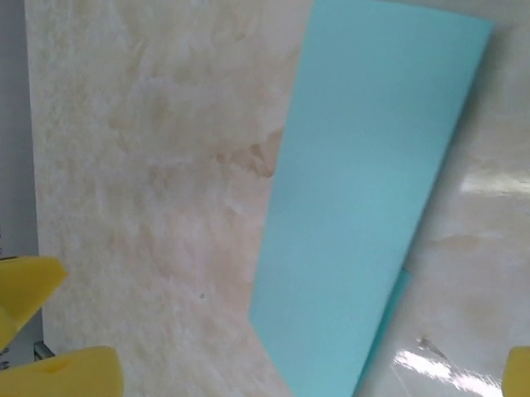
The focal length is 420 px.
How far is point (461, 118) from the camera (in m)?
0.163
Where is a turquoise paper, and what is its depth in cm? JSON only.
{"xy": [385, 76], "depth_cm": 18.4}
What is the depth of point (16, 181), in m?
0.598
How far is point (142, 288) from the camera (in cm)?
37.0
